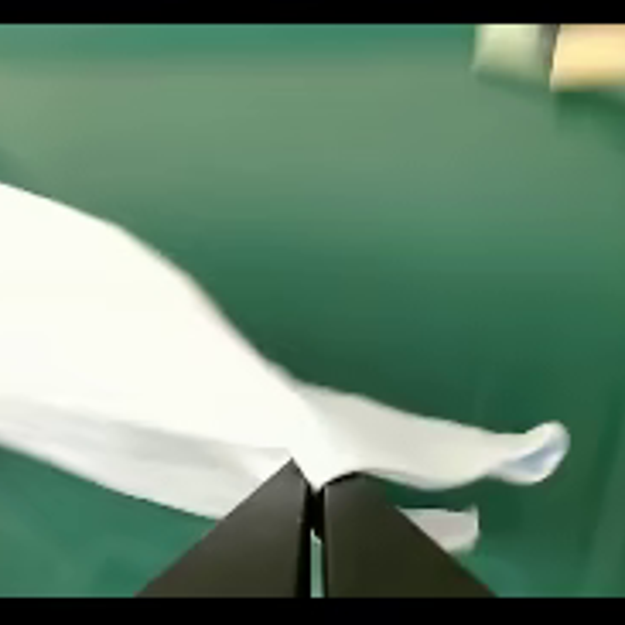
For this image, determine the depth of point (339,104).
a) 38.9 centimeters
b) 59.6 centimeters
c) 25.4 centimeters
d) 16.6 centimeters
b

Let me check the distance from point (442,213) to point (339,104).
a) 8.1 centimeters
b) 30.5 centimeters
c) 19.6 centimeters
d) 12.6 centimeters
d

Tell me the distance between point (476,46) and point (315,169).
a) 14.5 centimeters
b) 7.4 centimeters
a

Say whether point (561,162) is located less than 100 centimeters from the camera that shot this.
a) Yes
b) No
a

how far is point (561,162) from point (459,90) in real life
a) 9.3 centimeters
b) 5.0 centimeters
a

